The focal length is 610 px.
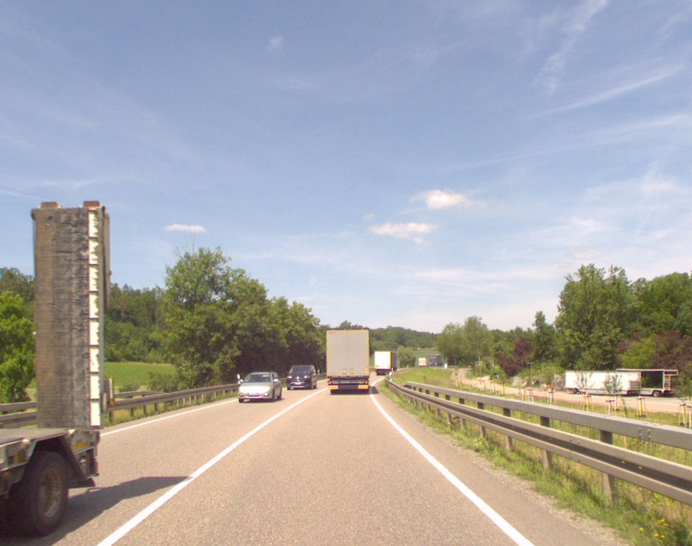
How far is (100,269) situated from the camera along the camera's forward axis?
7.66m

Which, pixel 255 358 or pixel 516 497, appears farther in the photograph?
pixel 255 358

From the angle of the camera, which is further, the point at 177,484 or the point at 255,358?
the point at 255,358

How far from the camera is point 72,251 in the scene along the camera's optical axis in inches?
304

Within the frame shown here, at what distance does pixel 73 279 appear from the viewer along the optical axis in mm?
7686

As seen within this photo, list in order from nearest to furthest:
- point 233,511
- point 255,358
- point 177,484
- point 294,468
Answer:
point 233,511 < point 177,484 < point 294,468 < point 255,358

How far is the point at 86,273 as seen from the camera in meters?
7.67

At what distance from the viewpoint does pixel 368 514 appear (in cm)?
607

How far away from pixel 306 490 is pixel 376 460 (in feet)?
9.49

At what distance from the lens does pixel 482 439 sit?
12471 mm

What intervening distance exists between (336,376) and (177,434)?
20.8 meters

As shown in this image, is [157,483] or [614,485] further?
[157,483]

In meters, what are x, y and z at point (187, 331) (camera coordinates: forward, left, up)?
(55.69, 14.75, -5.30)

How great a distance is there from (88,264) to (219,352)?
4596 cm

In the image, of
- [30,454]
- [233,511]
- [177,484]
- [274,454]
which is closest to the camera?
[30,454]

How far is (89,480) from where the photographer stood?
6461mm

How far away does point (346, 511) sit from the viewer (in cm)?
639

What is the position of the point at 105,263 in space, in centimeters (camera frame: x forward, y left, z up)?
(764, 302, 10)

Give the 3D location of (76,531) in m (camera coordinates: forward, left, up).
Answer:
(5.47, 2.60, -2.43)

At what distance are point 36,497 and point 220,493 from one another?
97.9 inches

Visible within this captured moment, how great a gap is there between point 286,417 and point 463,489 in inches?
505

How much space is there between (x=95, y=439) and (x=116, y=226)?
2670 mm

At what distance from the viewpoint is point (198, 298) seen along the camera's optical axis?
53.5 metres
